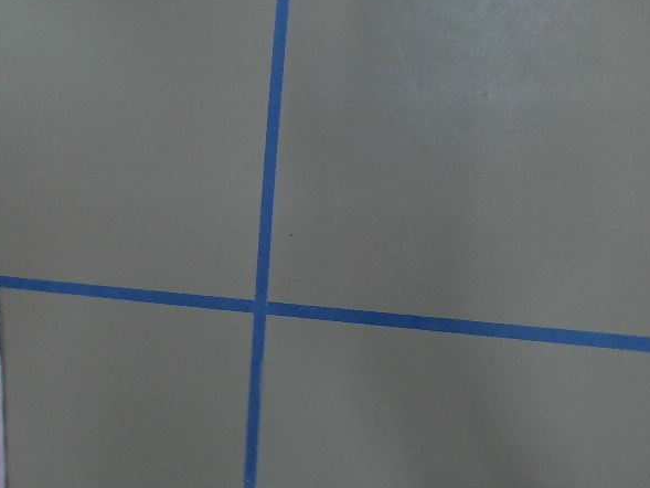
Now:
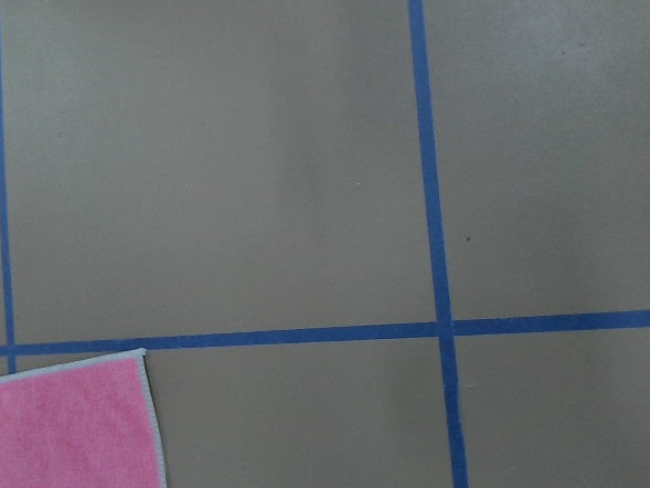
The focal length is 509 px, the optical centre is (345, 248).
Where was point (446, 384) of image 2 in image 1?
[253, 354]
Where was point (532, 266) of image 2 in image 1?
[336, 267]
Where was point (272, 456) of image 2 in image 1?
[99, 395]
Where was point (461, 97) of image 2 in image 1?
[305, 110]
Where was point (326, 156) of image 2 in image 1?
[183, 138]
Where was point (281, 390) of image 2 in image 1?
[115, 340]
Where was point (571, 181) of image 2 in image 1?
[378, 201]
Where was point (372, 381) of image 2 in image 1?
[193, 343]
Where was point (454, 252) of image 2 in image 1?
[277, 244]
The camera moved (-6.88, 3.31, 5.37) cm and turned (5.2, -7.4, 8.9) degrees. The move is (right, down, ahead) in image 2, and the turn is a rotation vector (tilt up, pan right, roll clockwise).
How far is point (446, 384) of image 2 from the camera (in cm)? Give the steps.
In image 1: (253, 354)
Lens distortion: small
With the camera's turn undone = (253, 354) rotated by (-5.2, 7.4, -8.9) degrees = (339, 410)
Parallax in x = 339 - 446 = -107 px
Pixels from centre = 339 - 345 = -6 px
Depth = (focal length × move right - pixels from centre × move ahead) / parallax = (509 × (-6.88) - (-6) × 5.37) / (-107) = (-3501.92 - (-32.22)) / (-107) = -3469.7 / (-107) = 32.4 cm
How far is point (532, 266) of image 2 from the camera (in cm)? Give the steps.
In image 1: (336, 267)
Lens distortion: small
With the camera's turn undone = (336, 267) rotated by (-5.2, 7.4, -8.9) degrees = (409, 310)
Parallax in x = 409 - 532 = -123 px
Pixels from centre = 409 - 345 = 64 px
Depth = (focal length × move right - pixels from centre × move ahead) / parallax = (509 × (-6.88) - 64 × 5.37) / (-123) = (-3501.92 - 343.68) / (-123) = -3845.6 / (-123) = 31.3 cm
